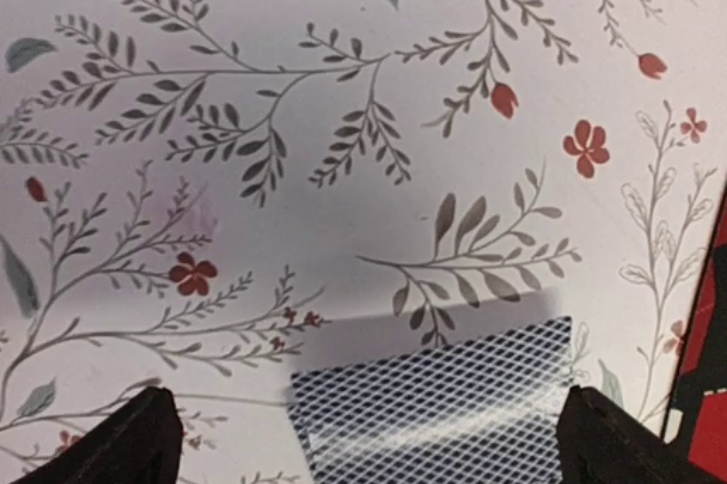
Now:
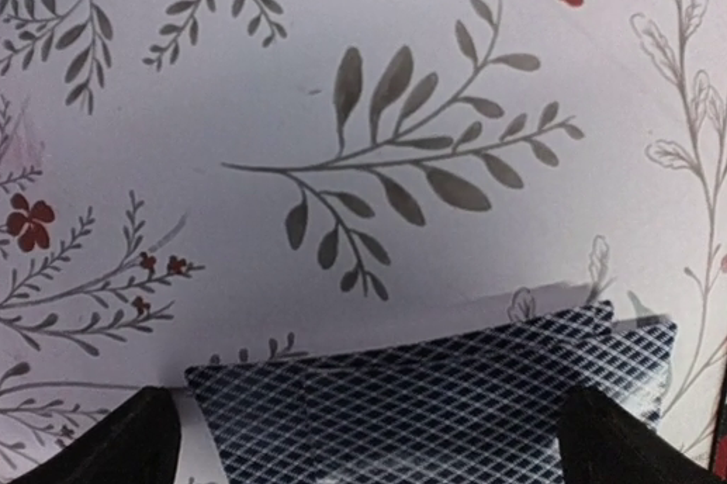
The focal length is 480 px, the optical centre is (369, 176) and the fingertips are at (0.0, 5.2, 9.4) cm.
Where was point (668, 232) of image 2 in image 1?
[629, 324]
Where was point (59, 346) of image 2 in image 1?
[196, 367]
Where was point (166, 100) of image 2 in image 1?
[322, 208]
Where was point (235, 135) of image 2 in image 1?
[369, 239]
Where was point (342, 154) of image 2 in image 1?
[435, 259]
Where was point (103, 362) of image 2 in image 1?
[233, 381]
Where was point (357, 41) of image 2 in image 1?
[454, 189]
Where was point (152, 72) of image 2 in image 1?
[314, 188]
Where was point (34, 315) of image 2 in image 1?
[178, 343]
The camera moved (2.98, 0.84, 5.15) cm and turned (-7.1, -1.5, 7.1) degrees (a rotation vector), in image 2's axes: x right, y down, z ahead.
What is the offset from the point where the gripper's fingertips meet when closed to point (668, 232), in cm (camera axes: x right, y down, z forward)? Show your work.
In image 1: (629, 324)
Lens distortion: too large to triangulate
Depth by eye ≈ 9.0 cm
Right of the camera ≈ 6.5 cm
Down from the camera ≈ 1.2 cm
Offset = (right, down, depth) − fingertips = (6.5, 1.2, 9.0) − (0.0, 5.2, 9.4) = (6.5, -4.0, -0.4) cm
Is that point where the fingertips would close? no
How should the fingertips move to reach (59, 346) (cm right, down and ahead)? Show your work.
In image 1: (196, 367)
Lens distortion: too large to triangulate
Depth by eye ≈ 9.3 cm
Right of the camera ≈ -7.4 cm
Down from the camera ≈ 4.1 cm
Offset = (right, down, depth) − fingertips = (-7.4, 4.1, 9.3) − (0.0, 5.2, 9.4) = (-7.4, -1.1, -0.1) cm
Is that point where the fingertips would close? no
